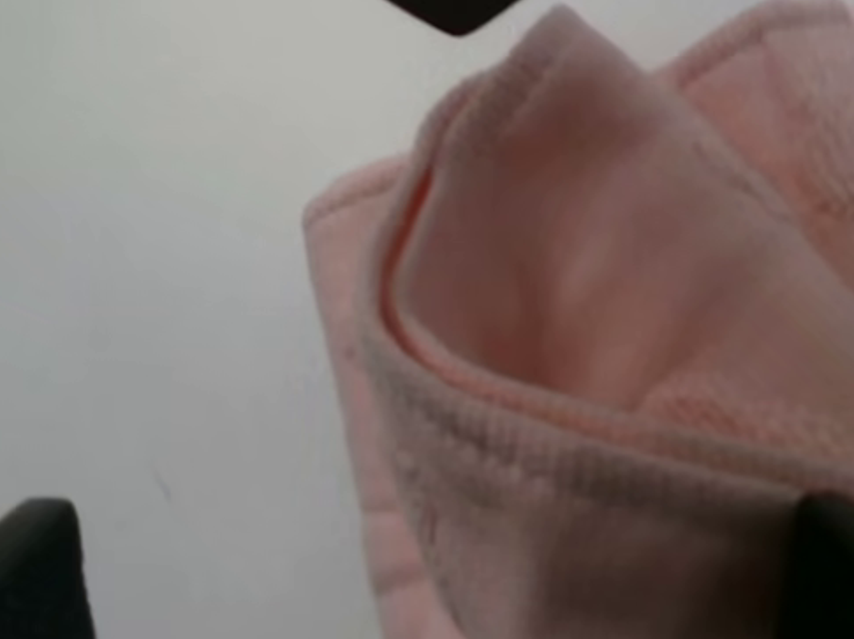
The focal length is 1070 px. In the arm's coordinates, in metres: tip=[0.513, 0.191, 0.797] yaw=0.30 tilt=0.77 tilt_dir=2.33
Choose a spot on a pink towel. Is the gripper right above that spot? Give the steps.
Pink towel: at (636, 310)
Spot straight below the gripper: (558, 536)
Offset right in the image ≈ 0.019 m
Offset up in the image ≈ 0.032 m
Image right, in the arm's axes = (cos(yaw), sin(yaw)) = (cos(0.30), sin(0.30)) = (0.955, 0.296)
Image up, in the arm's axes = (-sin(yaw), cos(yaw)) = (-0.296, 0.955)
Move = offset right × image right + offset up × image up = 0.019 × (0.955, 0.296) + 0.032 × (-0.296, 0.955) = (0.009, 0.036) m
New position = tip + move = (0.513, 0.191) + (0.009, 0.036) = (0.522, 0.227) m
Length of the move = √(0.009² + 0.036²) = 0.037 m
Lined up (within 0.02 m)? 0.037 ≥ 0.02, so no
